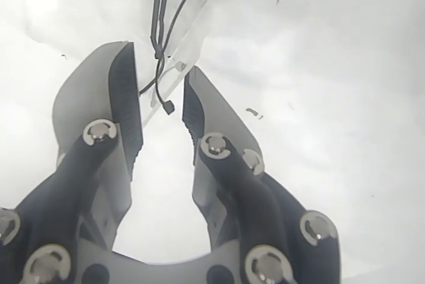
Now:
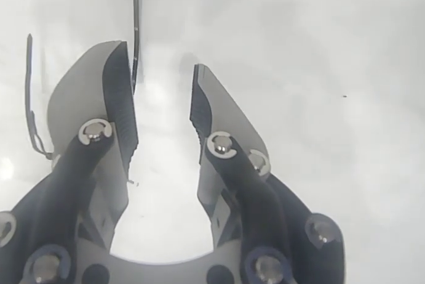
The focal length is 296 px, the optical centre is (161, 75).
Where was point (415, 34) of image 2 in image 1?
out of view
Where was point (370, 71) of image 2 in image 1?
out of view
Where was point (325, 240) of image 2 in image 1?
on the gripper
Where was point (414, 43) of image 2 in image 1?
out of view
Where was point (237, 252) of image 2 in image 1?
on the gripper
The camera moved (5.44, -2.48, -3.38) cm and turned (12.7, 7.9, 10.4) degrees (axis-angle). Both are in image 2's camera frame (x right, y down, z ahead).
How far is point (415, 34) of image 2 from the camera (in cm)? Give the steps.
In image 1: out of view, so can't triangulate
Depth by eye ≈ 13.7 cm
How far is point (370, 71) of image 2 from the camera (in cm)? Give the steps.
In image 1: out of view, so can't triangulate
Depth by eye ≈ 15.0 cm
